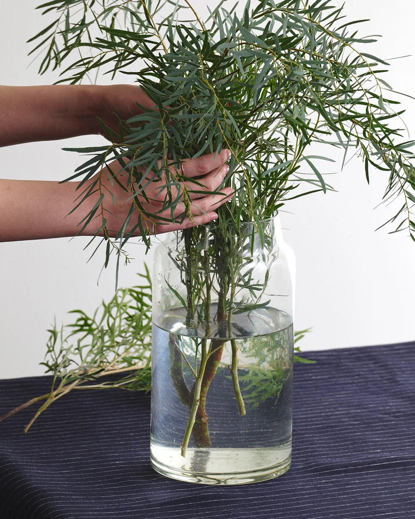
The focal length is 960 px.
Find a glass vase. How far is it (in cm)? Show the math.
Position in the image: (223, 353)
Edge pixels: (219, 482), (227, 224)
Size in pixels = √((227 − 219)² + (482 − 224)²) = 258 px
Real size ≈ 30.0 cm
Depth = focal length × real size ÷ size in pixels = 960 × 30.0 ÷ 258 = 111.6 cm
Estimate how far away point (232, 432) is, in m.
1.115
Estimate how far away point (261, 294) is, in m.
1.136
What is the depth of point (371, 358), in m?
1.493
